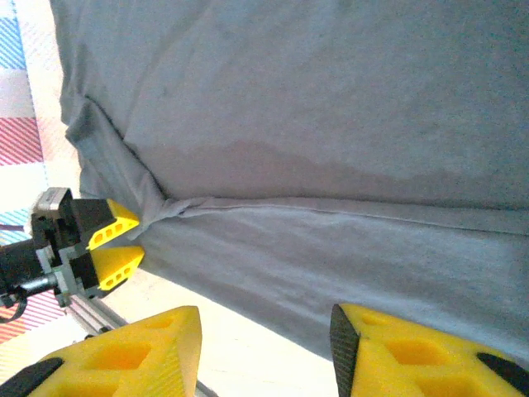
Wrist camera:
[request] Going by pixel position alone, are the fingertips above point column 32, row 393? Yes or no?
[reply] Yes
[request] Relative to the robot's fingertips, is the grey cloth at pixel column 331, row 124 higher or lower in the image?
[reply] Higher
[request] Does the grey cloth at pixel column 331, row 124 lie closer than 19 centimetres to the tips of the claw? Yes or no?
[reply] Yes
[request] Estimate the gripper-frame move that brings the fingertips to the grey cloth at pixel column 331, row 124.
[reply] Right: 4.2 centimetres / up: 2.4 centimetres / forward: 13.8 centimetres
